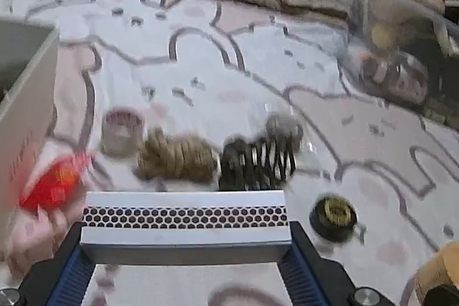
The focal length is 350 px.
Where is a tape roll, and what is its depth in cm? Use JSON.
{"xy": [122, 131], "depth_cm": 34.0}
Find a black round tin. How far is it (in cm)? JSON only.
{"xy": [333, 216], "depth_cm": 31.7}
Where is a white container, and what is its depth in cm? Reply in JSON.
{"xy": [16, 147], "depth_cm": 24.5}
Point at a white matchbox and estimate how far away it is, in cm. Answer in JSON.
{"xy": [183, 226], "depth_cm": 10.6}
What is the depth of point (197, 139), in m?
0.34
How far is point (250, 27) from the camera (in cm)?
70.3
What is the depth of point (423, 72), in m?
0.55
